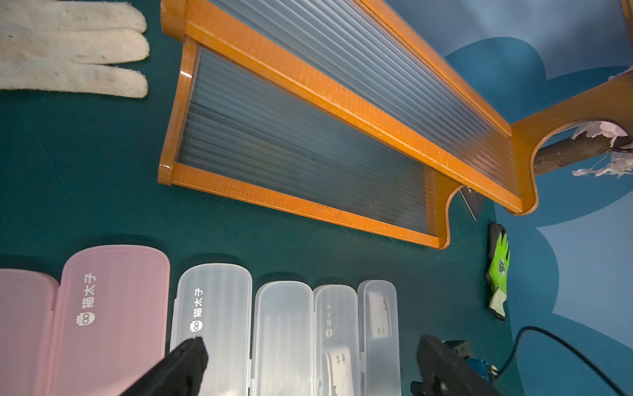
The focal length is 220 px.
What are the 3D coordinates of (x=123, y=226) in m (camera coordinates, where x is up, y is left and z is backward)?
(-0.010, 0.178, -0.209)

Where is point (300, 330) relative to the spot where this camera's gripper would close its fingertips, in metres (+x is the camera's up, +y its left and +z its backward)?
(-0.079, 0.015, -0.173)

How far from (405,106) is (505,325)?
0.668 metres

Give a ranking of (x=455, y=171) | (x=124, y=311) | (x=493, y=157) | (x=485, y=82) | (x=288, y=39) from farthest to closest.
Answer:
(x=485, y=82) > (x=493, y=157) > (x=455, y=171) > (x=124, y=311) > (x=288, y=39)

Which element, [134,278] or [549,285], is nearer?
[134,278]

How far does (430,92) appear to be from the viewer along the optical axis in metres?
0.253

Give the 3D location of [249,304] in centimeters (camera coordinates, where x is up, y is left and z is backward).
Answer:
(-9.1, 6.9, -24.4)

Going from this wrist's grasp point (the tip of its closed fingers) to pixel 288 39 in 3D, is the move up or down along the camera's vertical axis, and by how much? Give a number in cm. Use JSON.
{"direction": "up", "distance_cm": 16.4}

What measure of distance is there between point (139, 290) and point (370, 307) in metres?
0.286

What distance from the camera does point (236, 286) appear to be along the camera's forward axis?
0.779 feet

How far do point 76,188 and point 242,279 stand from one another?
16.6 centimetres

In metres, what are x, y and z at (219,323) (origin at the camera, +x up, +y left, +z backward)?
(-0.101, 0.093, -0.222)

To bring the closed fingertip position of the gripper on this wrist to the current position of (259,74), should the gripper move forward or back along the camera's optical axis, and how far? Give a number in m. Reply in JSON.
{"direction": "forward", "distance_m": 0.046}

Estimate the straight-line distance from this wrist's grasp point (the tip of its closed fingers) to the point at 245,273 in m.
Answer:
0.169

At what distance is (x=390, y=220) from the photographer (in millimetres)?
387

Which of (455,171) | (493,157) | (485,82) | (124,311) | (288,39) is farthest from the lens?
(485,82)

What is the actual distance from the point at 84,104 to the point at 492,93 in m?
0.744

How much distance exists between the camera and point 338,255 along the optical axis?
33.5 cm

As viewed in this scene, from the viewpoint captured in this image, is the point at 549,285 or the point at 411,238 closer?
the point at 411,238

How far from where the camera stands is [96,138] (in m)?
0.209

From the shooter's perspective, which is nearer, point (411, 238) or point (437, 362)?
point (437, 362)

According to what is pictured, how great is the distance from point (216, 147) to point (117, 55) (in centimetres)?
12.2

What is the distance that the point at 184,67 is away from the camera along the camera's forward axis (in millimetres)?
207

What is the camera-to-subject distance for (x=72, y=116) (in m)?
0.203

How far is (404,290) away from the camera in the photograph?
399 mm

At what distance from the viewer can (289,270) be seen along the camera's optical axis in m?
0.290

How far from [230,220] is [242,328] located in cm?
11.1
